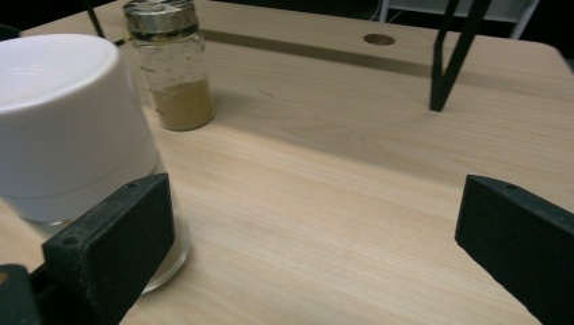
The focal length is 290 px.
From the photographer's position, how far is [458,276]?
0.641 feet

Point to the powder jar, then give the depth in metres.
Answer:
[172,64], 0.270 metres

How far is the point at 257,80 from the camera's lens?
15.17 inches

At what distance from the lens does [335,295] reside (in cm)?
18.6

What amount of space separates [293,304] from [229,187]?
4.35 inches

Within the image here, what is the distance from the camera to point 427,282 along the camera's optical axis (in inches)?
7.58

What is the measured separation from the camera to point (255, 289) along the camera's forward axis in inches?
7.43

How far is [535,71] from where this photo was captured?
40.8cm

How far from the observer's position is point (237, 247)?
0.211 meters

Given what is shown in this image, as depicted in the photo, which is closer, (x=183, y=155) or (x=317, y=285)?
(x=317, y=285)

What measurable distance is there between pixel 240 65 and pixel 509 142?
0.335 meters

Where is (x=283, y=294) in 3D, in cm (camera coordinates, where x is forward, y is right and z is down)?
(18.6, -0.1, 8.3)

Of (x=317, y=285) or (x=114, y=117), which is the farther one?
(x=317, y=285)

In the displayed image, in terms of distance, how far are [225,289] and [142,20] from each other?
0.223 m

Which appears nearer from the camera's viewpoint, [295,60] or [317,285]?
[317,285]

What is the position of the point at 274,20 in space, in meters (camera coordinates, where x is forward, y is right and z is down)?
(0.549, -0.022, -0.267)

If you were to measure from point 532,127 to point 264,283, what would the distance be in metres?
0.324

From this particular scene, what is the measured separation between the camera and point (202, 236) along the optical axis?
0.714 feet
